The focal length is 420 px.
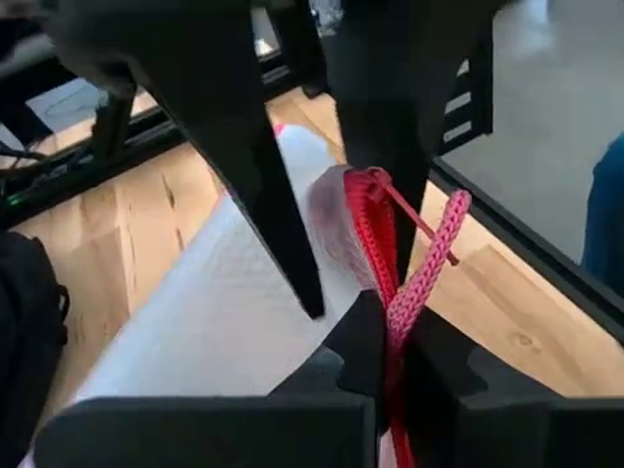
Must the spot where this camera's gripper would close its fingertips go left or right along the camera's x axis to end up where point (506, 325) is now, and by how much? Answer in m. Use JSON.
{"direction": "right", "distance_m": 0.080}

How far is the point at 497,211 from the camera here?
0.263m

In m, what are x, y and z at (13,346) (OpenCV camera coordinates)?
(-0.163, 0.062, 0.245)

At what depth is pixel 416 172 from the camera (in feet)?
0.337

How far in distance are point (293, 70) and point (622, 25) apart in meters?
2.215

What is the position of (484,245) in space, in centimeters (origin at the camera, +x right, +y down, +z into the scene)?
(10.5, 0.7, 24.8)

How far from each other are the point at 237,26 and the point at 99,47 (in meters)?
0.021

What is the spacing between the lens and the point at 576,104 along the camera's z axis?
1.566 m

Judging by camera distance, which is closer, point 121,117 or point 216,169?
point 216,169

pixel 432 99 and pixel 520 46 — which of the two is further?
pixel 520 46

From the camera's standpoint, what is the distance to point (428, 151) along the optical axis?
101mm

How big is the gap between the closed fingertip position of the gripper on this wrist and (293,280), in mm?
27

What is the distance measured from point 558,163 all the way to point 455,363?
1.579 meters

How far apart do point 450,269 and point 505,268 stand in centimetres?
3.1

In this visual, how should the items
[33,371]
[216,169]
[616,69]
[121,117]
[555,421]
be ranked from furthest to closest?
1. [616,69]
2. [121,117]
3. [33,371]
4. [216,169]
5. [555,421]

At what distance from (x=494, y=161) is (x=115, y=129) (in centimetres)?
138.3

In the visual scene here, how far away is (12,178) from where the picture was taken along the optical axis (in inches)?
17.71

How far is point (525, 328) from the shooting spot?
0.204m

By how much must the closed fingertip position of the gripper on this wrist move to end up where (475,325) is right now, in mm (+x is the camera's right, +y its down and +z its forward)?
(66, 28, 107)

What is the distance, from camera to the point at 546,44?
1940mm

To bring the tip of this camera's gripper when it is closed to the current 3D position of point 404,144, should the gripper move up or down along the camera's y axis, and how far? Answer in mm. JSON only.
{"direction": "up", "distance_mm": 41}

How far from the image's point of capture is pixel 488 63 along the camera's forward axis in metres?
0.522

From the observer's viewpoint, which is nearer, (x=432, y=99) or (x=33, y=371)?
(x=432, y=99)

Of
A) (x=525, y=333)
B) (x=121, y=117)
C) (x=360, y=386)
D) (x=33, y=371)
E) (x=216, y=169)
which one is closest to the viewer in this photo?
(x=360, y=386)

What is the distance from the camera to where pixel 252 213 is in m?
0.093

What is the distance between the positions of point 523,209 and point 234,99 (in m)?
1.396

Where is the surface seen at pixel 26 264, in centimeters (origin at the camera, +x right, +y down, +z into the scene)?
(-18.0, 1.9, 28.2)
